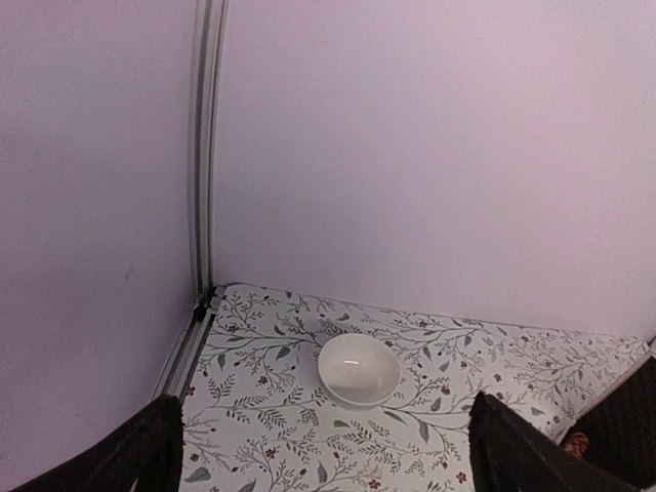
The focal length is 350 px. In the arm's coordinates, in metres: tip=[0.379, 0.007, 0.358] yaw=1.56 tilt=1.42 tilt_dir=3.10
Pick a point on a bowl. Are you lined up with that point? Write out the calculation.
Bowl: pixel (359, 366)
Spot straight below the gripper: below the picture
Error right in the picture: about 0.110 m
Error up in the picture: about 0.254 m
Picture right, in the arm's axes = (cos(yaw), sin(yaw)) = (cos(1.56), sin(1.56)) = (0.011, 1.000)
Picture up, in the arm's axes = (-sin(yaw), cos(yaw)) = (-1.000, 0.011)
Move = error right * picture right + error up * picture up = 0.110 * (0.011, 1.000) + 0.254 * (-1.000, 0.011) = (-0.253, 0.113) m
Goal = tip + move = (0.379, 0.007) + (-0.253, 0.113) = (0.126, 0.120) m
Length of the move = sqrt((-0.253)^2 + 0.113^2) = 0.277 m
Lined up (within 0.02 m)? 0.277 >= 0.02, so no
